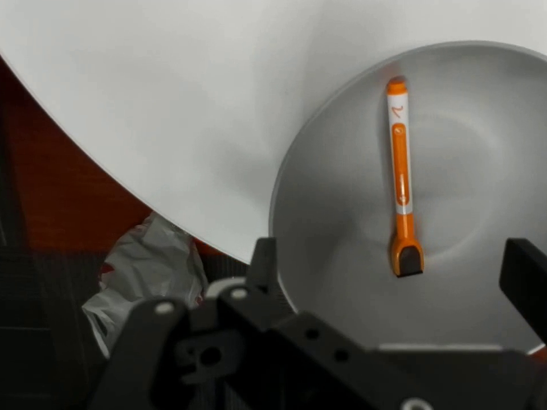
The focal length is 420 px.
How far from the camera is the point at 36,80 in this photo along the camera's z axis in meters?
0.246

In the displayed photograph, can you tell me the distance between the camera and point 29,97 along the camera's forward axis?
103.0 cm

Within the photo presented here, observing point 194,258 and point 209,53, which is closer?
point 209,53

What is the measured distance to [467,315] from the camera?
23.6 cm

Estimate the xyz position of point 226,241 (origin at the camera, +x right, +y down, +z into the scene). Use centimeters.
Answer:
(-3.0, 2.4, 27.1)

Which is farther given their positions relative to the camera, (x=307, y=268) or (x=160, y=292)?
(x=160, y=292)

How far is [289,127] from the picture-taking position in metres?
0.248

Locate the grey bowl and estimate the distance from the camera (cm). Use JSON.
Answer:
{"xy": [541, 181], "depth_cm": 22.8}

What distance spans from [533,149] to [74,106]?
0.261 metres

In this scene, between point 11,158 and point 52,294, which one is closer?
point 11,158

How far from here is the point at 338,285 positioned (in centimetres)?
22.7

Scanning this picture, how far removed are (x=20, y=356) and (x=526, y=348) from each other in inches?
57.60

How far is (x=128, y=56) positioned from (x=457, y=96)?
0.599 ft

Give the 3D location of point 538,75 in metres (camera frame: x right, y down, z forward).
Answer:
(0.122, -0.060, 0.184)

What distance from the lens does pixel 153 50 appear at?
238 mm

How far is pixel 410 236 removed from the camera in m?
0.226

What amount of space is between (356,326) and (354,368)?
0.148 m

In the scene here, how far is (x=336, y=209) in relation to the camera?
0.769 ft
